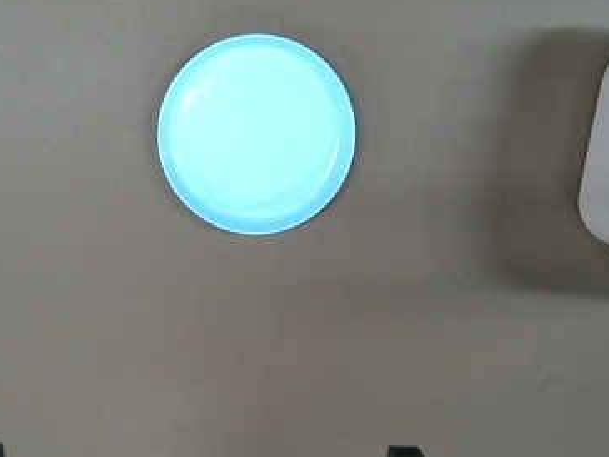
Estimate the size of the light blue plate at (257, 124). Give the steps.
Physical size ≈ 18.4 cm
Edge pixels: (256, 35), (256, 234)
Size in pixels = 234 − 35 = 199 px
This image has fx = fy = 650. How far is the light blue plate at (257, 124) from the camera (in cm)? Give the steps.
Depth = focal length × physical size / size in pixels = 650 × 18.4 / 199 = 60.1 cm
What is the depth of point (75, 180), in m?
0.627
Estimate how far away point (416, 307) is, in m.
0.653
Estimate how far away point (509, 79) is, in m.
0.612
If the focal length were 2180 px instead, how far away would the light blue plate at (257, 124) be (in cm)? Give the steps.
Depth = focal length × physical size / size in pixels = 2180 × 18.4 / 199 = 201.6 cm
